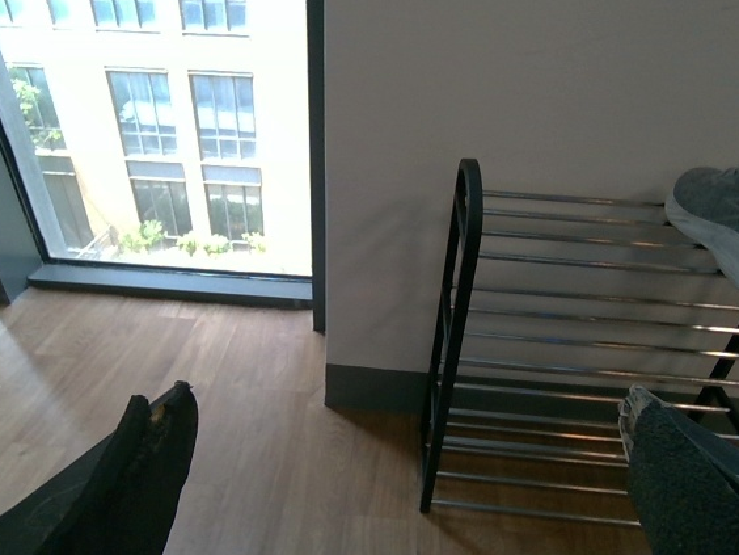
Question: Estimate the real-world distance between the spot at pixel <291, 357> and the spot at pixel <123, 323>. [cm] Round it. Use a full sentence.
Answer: The Euclidean distance from the spot at pixel <291, 357> to the spot at pixel <123, 323> measures 43 centimeters.

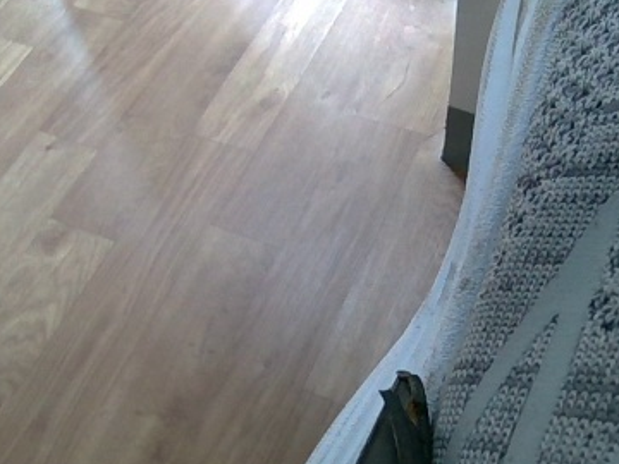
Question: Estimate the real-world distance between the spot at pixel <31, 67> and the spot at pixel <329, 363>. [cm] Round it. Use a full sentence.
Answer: The Euclidean distance from the spot at pixel <31, 67> to the spot at pixel <329, 363> measures 66 centimeters.

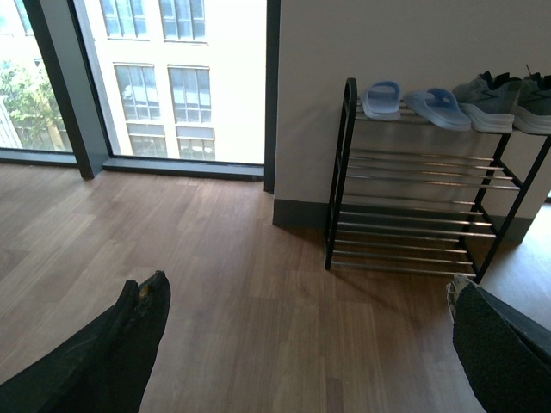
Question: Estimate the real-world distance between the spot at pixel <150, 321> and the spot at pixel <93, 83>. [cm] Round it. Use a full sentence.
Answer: The Euclidean distance from the spot at pixel <150, 321> to the spot at pixel <93, 83> measures 170 centimeters.

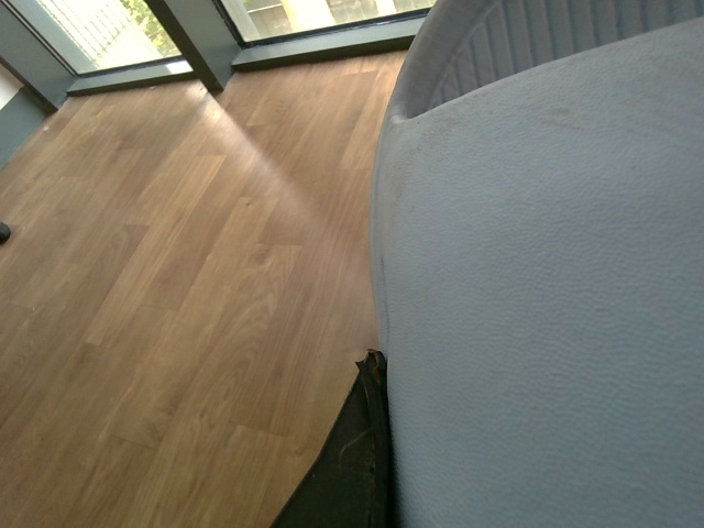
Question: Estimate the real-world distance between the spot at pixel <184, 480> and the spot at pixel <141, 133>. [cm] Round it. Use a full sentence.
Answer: The Euclidean distance from the spot at pixel <184, 480> to the spot at pixel <141, 133> measures 117 centimeters.

